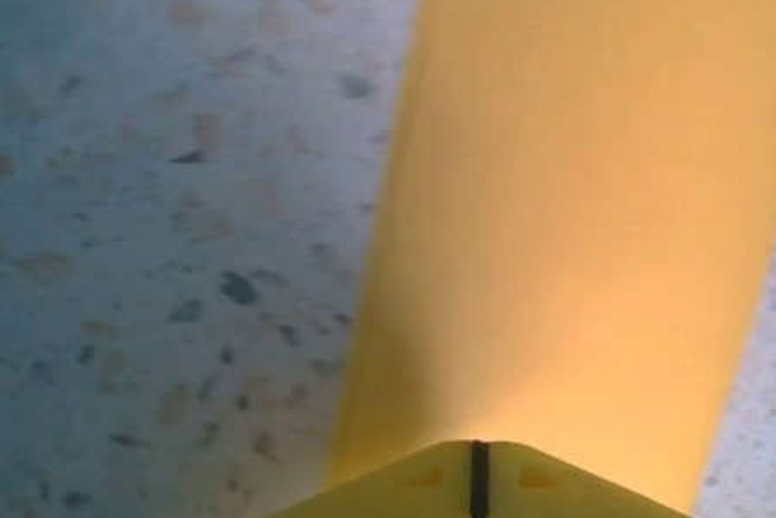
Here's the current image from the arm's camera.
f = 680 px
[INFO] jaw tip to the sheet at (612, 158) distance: 5 cm.
